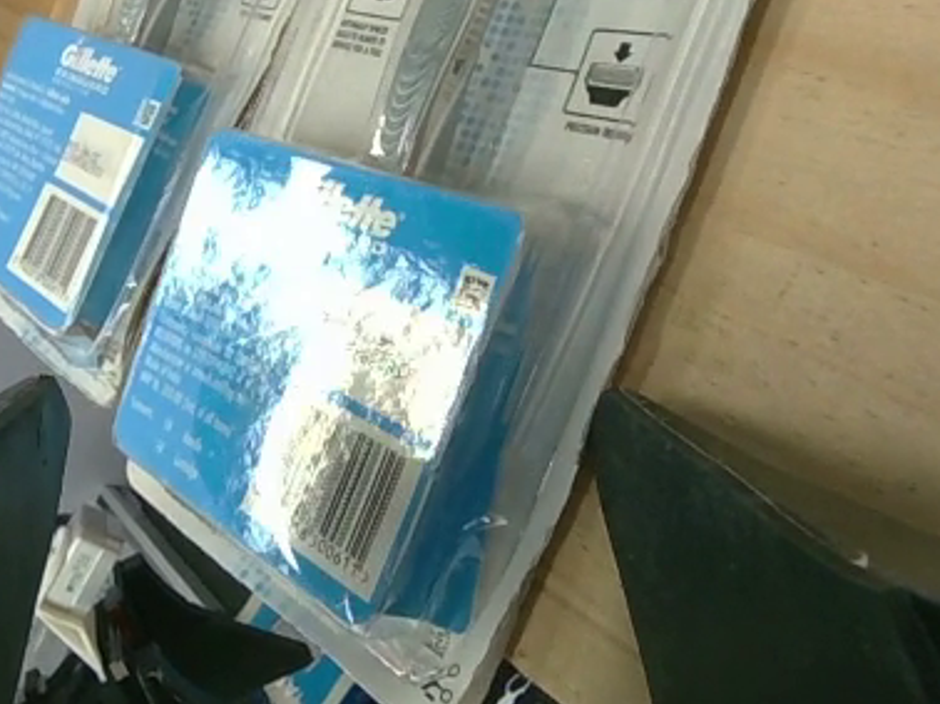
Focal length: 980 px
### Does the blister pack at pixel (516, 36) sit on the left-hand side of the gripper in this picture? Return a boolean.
false

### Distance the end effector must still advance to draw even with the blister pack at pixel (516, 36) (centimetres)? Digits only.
7.1

